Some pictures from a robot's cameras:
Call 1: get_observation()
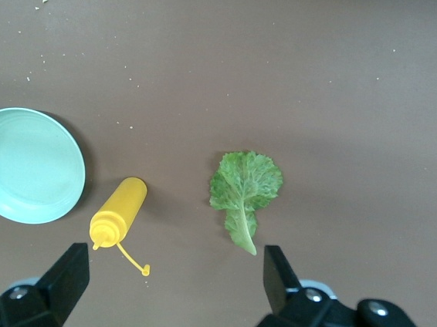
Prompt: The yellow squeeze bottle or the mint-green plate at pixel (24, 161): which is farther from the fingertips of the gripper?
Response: the mint-green plate

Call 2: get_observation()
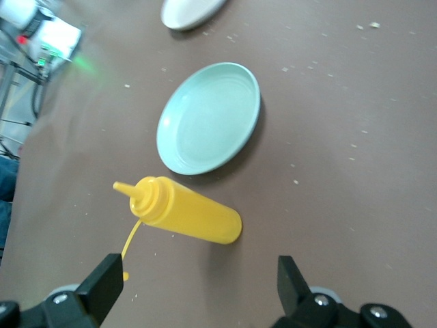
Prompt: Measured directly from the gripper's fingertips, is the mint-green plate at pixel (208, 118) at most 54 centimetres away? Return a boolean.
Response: true

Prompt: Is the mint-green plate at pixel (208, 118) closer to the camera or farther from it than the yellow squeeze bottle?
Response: farther

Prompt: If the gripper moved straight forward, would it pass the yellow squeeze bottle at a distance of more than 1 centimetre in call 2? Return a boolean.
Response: true

